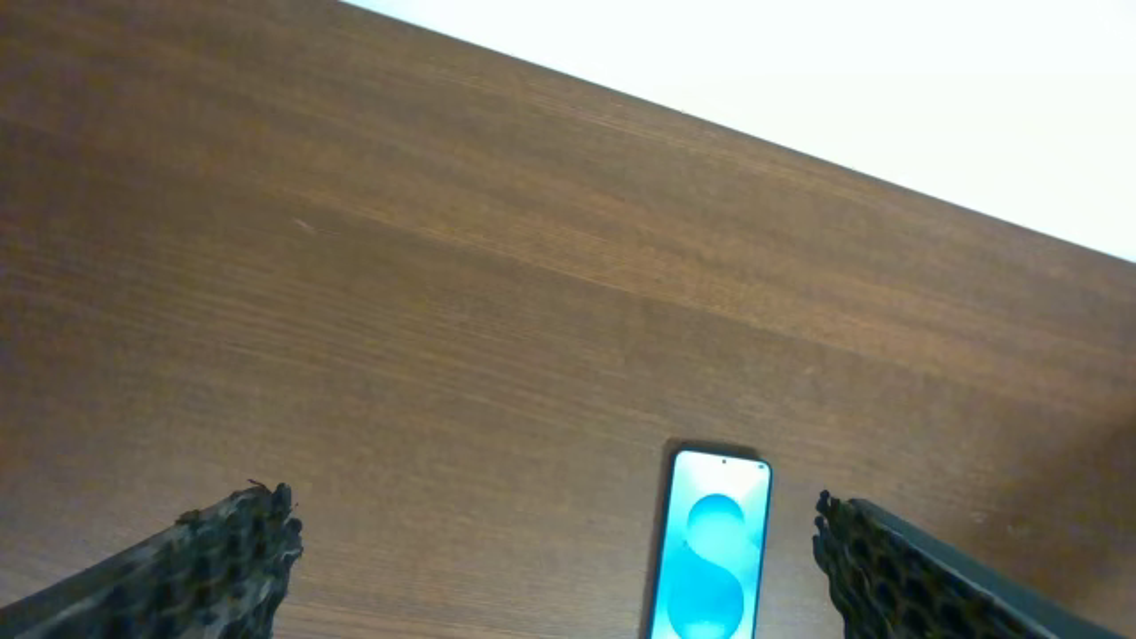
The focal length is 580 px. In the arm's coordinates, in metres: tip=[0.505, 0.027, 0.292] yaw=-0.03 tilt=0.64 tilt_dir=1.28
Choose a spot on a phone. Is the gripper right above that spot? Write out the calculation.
Phone: pixel (716, 508)
Going straight down, the gripper lands at: (480, 439)
Gap right in the image ≈ 0.167 m
Gap up in the image ≈ -0.048 m
Image right, in the arm's axes = (cos(yaw), sin(yaw)) = (cos(-0.03), sin(-0.03)) = (1.000, -0.030)
Image up, in the arm's axes = (-sin(yaw), cos(yaw)) = (0.030, 1.000)
Move = gap right × image right + gap up × image up = 0.167 × (1.000, -0.030) + (-0.048) × (0.030, 1.000) = (0.166, -0.053) m
Goal = tip + move = (0.505, 0.027) + (0.166, -0.053) = (0.671, -0.026) m
Length of the move = √(0.166² + (-0.053)²) = 0.174 m
Lined up (within 0.02 m)? 0.174 ≥ 0.02, so no
